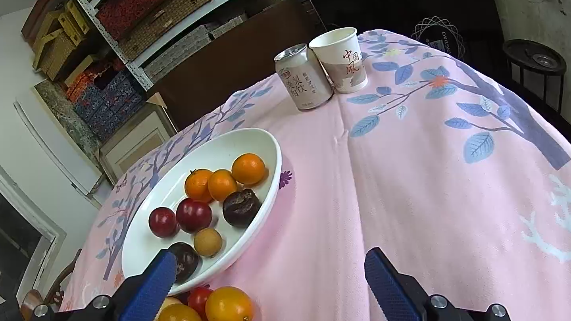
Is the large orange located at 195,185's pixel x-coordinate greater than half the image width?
No.
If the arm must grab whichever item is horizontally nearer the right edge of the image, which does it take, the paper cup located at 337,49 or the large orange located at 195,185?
The paper cup.
